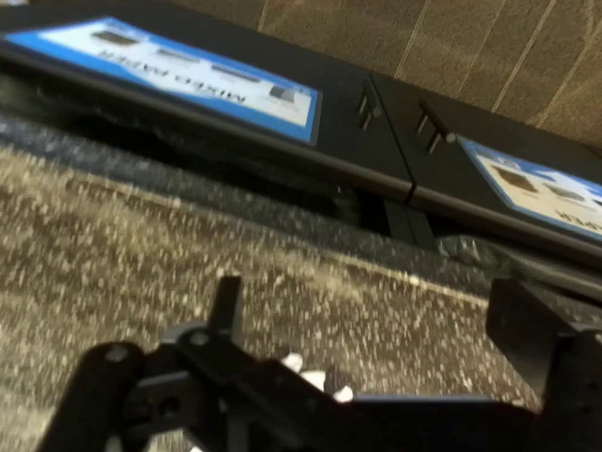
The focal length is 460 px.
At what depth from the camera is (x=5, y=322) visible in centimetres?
27.0

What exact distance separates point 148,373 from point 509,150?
0.661 metres

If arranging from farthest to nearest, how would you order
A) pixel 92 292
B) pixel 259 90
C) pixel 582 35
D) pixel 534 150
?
pixel 582 35
pixel 534 150
pixel 259 90
pixel 92 292

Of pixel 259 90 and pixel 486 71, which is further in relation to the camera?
pixel 486 71

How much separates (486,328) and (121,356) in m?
0.124

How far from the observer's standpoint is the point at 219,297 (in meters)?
0.138

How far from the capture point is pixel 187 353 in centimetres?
10.7

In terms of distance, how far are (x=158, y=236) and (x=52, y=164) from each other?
6.1 cm

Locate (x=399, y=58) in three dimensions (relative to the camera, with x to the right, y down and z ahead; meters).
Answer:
(0.208, -0.356, 0.990)

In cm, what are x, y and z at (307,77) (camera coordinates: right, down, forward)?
(0.9, -21.0, 65.2)

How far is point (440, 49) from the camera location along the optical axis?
978mm

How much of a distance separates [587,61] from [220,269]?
40.65 inches

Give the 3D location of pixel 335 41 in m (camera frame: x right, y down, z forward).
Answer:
(0.071, -0.389, 0.978)

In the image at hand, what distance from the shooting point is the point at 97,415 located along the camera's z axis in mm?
85

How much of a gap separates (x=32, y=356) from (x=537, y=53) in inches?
41.23

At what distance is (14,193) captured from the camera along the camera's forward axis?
8.89 inches

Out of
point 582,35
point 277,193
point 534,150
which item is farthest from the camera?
point 582,35

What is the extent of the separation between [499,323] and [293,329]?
4.92 inches

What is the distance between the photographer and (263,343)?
0.263 m

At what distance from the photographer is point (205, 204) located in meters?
0.227

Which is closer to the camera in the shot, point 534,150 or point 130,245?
point 130,245

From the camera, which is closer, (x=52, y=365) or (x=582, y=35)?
(x=52, y=365)

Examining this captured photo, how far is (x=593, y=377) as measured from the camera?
0.095m
